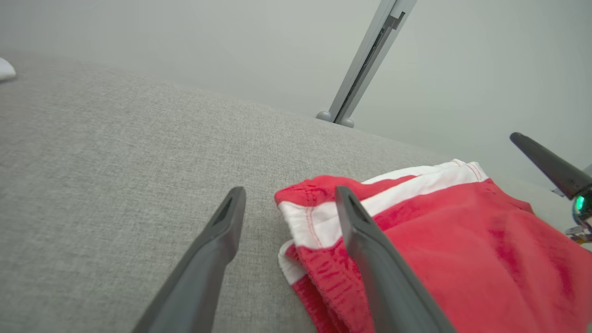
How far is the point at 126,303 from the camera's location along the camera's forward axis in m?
0.092

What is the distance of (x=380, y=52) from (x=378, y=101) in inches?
4.99

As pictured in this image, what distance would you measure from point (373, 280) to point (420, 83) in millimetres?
657

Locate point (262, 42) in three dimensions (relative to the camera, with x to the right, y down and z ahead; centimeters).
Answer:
(-7.6, -30.2, 50.8)

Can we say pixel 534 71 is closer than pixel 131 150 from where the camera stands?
No

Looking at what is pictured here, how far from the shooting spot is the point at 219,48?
510 mm

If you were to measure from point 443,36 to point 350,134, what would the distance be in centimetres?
43.2

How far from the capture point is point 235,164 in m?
0.174

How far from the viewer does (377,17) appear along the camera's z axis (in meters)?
0.485

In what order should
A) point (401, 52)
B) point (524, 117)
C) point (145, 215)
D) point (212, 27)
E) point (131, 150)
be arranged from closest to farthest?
point (145, 215) → point (131, 150) → point (212, 27) → point (401, 52) → point (524, 117)

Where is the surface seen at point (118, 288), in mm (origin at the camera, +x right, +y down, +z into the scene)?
(-77, 48, 95)

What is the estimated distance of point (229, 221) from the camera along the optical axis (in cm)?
8.1

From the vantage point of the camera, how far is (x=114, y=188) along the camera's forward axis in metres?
0.128

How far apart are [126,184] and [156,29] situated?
0.512 metres

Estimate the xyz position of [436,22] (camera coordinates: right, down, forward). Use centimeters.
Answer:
(31.1, -34.3, 49.0)

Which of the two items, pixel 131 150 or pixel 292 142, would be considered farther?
pixel 292 142

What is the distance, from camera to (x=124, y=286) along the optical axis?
0.315 ft

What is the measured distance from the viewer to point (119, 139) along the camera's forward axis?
0.157 m

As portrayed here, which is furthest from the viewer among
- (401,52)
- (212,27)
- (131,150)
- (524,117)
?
(524,117)

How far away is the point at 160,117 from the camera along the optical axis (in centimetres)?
19.1

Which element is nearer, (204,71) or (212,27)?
(212,27)

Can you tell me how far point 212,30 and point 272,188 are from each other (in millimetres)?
484

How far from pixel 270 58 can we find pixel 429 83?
415mm
